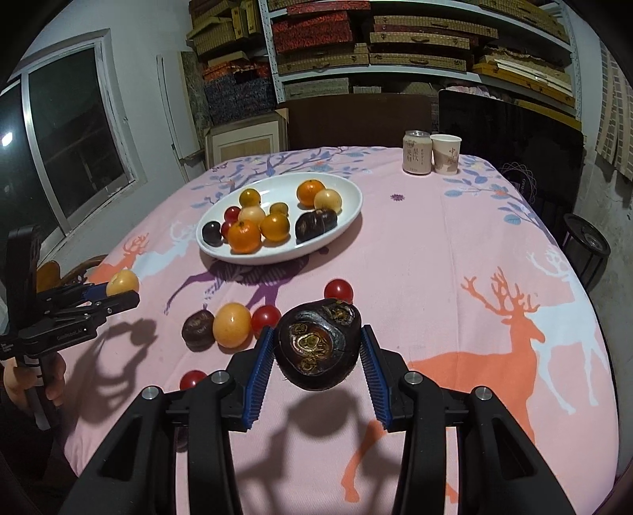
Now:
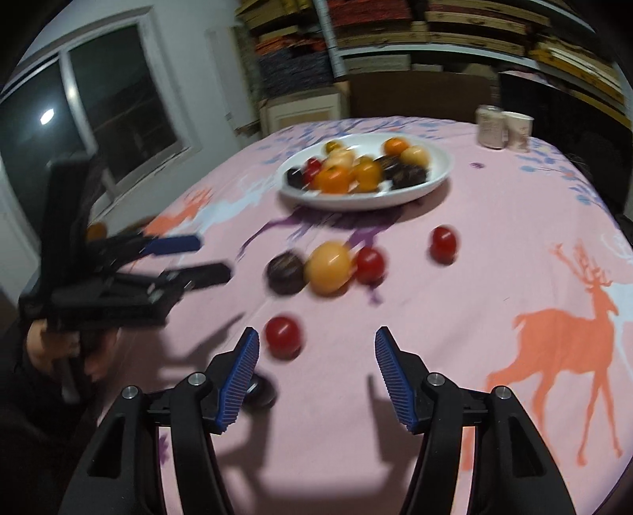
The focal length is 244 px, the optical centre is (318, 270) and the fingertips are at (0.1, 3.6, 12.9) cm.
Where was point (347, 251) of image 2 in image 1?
[248, 309]
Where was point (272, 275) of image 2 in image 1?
[186, 333]
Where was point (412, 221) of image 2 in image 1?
[315, 270]
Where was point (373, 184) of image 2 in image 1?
[281, 234]
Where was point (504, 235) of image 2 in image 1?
[409, 274]
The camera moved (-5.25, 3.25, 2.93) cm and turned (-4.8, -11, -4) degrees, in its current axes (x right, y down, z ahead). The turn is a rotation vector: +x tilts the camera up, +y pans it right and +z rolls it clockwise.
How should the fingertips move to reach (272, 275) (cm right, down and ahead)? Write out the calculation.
Same point in image 1: (186, 333)
Lens distortion: too large to triangulate
Depth ~ 21.4 cm
Right of the camera = (x - centre x) * depth / focal length = (272 - 318) * 21.4 / 244 = -4.0 cm
Down from the camera = (y - centre y) * depth / focal length = (275 - 270) * 21.4 / 244 = 0.4 cm
Offset = (right, down, depth) - fingertips = (-4.0, 0.4, 21.4) - (0.1, 3.6, 12.9) = (-4.1, -3.2, 8.5) cm
Is that point where the fingertips would close? no
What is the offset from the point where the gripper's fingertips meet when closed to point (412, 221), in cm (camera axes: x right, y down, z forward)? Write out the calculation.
Same point in image 1: (315, 270)
Lens distortion: too large to triangulate
Depth ~ 25.3 cm
Right of the camera ~ 10.4 cm
Down from the camera ~ -5.4 cm
Offset = (right, down, depth) - fingertips = (10.4, -5.4, 25.3) - (0.1, 3.6, 12.9) = (10.3, -9.0, 12.4) cm
Is that point where the fingertips would close? no
